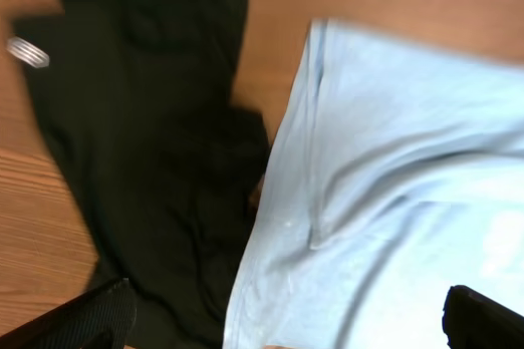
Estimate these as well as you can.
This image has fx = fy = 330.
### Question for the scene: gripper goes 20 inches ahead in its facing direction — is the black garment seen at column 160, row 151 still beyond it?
No.

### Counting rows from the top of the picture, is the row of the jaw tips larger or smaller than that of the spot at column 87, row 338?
The row number is smaller for the jaw tips.

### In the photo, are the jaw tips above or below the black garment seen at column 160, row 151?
The jaw tips appear below the black garment seen at column 160, row 151 in the photo.

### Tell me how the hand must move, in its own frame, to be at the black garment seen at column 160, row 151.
Go 120 millimetres to the left, 35 millimetres down and 208 millimetres forward.

